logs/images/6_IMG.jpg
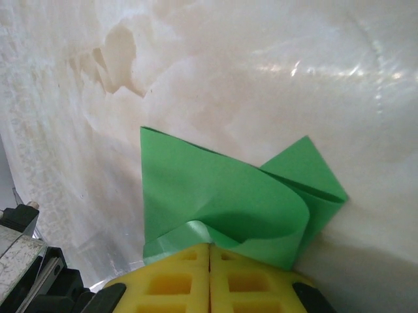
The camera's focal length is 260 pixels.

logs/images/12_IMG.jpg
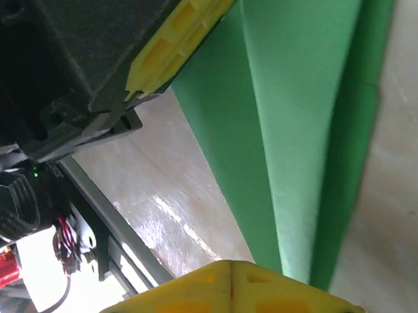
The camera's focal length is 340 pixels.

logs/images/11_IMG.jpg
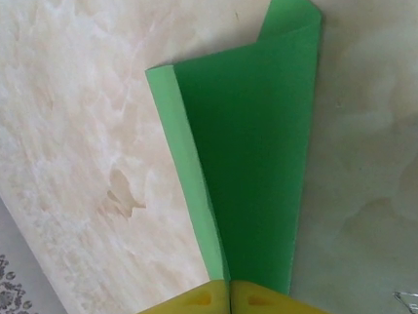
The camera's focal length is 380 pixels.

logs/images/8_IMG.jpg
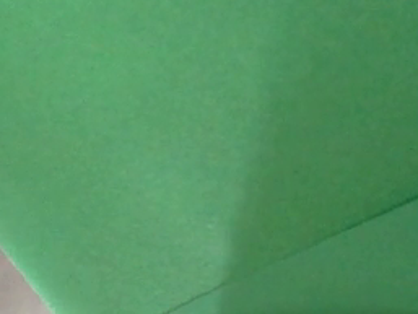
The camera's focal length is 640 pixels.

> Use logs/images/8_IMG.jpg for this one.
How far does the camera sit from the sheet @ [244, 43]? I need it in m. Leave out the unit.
0.066
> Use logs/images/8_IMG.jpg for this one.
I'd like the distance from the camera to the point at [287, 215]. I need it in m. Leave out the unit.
0.070
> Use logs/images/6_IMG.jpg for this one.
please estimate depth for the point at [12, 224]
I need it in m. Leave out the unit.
0.099
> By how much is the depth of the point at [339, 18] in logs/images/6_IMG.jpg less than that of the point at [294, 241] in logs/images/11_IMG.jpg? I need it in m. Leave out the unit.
0.068
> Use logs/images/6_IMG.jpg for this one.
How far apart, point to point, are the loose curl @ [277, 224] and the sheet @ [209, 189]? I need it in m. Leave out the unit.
0.026
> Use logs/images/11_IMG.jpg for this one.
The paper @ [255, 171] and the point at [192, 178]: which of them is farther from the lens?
point at [192, 178]
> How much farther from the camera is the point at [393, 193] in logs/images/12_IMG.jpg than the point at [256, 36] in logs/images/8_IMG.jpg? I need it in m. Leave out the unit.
0.021
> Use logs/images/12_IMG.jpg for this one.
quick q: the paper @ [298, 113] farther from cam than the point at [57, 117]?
Yes.
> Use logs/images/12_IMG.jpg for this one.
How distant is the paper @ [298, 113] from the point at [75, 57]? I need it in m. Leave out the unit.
0.063
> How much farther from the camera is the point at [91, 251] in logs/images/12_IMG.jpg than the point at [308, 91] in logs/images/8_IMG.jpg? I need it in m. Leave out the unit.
0.222
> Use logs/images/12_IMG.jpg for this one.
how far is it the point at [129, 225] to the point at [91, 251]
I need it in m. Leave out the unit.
0.075
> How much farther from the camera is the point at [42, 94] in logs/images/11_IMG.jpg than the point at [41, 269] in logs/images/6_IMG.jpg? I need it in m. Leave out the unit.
0.099
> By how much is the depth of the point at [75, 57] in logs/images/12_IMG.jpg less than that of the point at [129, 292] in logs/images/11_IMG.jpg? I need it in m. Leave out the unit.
0.226
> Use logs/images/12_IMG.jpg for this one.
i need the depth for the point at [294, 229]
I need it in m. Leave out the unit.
0.115
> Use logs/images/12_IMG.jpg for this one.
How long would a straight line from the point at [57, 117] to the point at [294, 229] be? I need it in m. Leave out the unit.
0.081
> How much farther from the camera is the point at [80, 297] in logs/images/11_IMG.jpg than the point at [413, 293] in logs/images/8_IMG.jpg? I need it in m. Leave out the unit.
0.422
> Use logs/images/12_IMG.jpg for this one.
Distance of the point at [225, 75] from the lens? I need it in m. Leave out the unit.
0.119
